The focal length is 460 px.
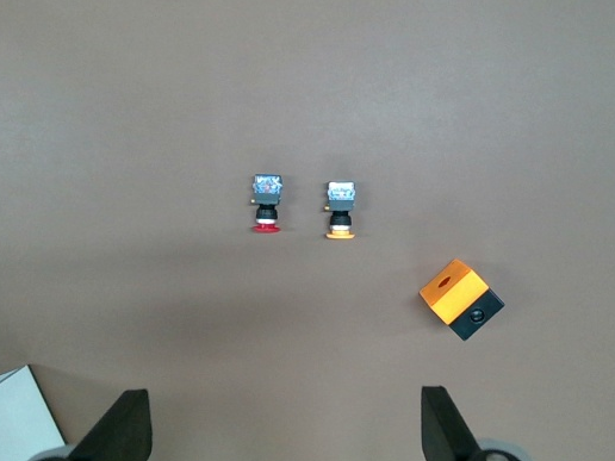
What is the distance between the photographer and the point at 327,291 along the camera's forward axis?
0.66 m

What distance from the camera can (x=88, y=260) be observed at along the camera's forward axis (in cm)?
66.7

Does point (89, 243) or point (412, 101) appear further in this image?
point (89, 243)

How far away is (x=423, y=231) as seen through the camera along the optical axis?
0.65 metres

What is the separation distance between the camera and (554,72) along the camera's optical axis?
0.61 m

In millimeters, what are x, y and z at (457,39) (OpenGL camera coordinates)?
(199, 254, -606)

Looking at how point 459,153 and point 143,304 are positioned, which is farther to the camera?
point 143,304

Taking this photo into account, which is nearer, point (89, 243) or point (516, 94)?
point (516, 94)

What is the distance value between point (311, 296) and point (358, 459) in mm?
266

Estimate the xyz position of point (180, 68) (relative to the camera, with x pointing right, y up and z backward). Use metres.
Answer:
(-0.172, 0.220, -0.625)

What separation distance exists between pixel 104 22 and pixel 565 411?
861 millimetres

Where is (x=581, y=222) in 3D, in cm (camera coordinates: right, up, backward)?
(38.4, 1.2, -63.5)

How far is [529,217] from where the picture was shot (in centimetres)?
63.8

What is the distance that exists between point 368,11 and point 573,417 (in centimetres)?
65.7

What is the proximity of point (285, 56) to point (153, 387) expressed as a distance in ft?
1.69

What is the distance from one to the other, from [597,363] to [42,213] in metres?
0.83

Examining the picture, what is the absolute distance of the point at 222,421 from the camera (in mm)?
696

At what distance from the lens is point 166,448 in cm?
70.5

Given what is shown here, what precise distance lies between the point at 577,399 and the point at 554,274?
19.7 centimetres

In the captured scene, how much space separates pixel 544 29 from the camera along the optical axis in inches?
23.62

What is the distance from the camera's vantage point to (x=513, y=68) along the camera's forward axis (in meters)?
0.61
